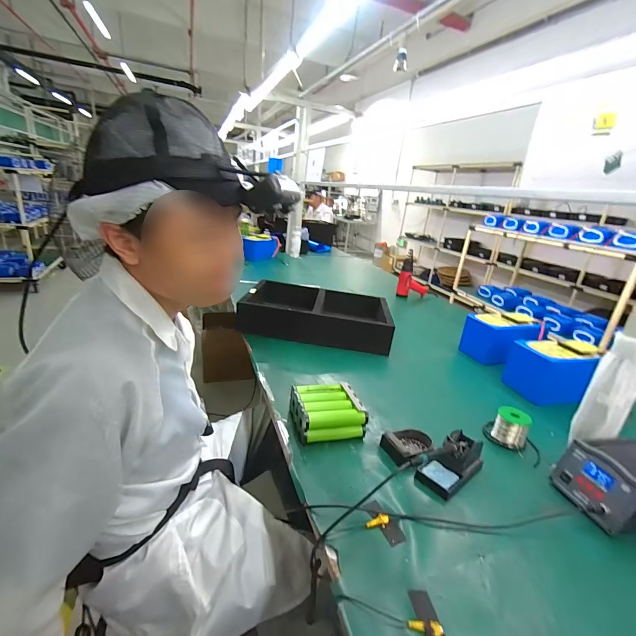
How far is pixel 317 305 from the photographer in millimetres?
1200

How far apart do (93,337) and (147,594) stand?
46.3cm

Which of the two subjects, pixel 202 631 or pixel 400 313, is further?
pixel 400 313

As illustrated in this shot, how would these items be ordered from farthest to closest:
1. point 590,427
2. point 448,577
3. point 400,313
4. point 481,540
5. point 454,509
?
point 400,313 → point 590,427 → point 454,509 → point 481,540 → point 448,577

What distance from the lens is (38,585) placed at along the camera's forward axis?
1.178 ft

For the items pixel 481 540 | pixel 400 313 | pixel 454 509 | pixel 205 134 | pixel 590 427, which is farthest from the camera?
pixel 400 313

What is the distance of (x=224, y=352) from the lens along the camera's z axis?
2.07m

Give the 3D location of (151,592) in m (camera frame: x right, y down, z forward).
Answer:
(-0.276, 0.454, 0.557)

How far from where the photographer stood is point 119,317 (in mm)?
444

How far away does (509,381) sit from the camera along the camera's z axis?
1086mm

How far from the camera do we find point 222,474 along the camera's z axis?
730 millimetres

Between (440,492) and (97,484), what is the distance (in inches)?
21.11

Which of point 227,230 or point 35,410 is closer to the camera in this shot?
point 35,410

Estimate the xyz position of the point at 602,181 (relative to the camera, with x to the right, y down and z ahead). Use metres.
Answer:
(0.554, -0.266, 0.656)

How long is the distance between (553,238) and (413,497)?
1670mm

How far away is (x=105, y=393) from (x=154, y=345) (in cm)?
10.0

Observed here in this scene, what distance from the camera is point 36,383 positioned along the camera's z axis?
0.37 meters

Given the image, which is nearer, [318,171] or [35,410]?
[35,410]

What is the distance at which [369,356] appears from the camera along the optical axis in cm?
113.4

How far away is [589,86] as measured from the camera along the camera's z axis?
66.4 centimetres

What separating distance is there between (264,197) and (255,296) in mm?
882

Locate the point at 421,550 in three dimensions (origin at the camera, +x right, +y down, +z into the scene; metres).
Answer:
(0.156, 0.348, 0.506)

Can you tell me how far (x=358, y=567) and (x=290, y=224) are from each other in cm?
220.9
